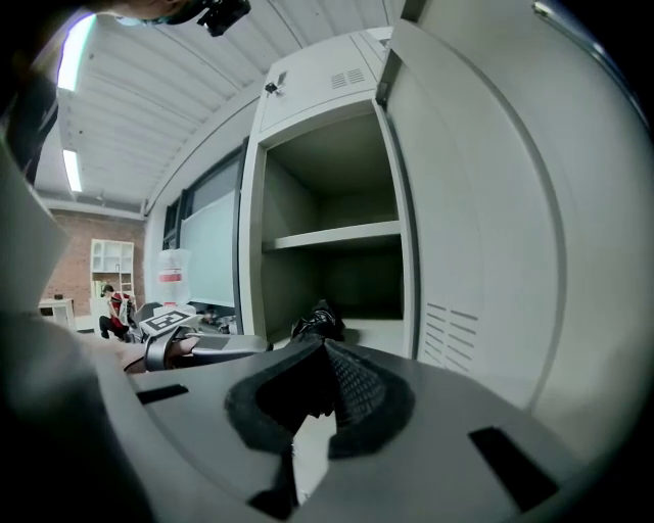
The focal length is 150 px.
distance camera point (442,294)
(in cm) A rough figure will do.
12 cm
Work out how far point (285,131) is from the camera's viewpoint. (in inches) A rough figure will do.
10 in
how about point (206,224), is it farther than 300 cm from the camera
no
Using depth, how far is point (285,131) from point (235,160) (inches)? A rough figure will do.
75 in
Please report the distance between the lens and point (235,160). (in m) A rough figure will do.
1.52 m
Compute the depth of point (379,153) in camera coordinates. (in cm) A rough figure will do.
32 cm
